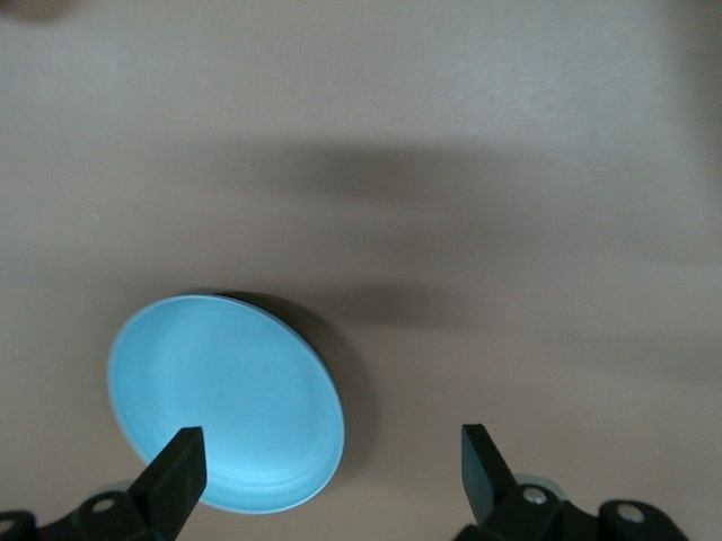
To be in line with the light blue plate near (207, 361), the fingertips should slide 117 mm to the left.
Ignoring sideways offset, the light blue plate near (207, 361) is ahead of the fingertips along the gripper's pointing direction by 193 mm.
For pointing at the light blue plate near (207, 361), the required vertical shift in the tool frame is down.
